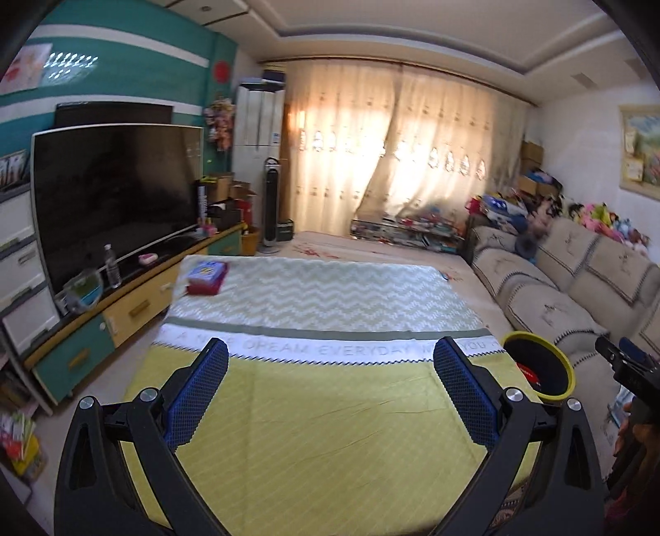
[INFO] measured distance the blue-and-red packet near (207, 278) to the bench near (322, 412): 33.4 centimeters
[INFO] measured distance the spot at (275, 369) to the spot at (149, 243): 166.0 centimeters
[INFO] measured distance the spot at (234, 261) to the spot at (421, 312): 42.2 centimeters
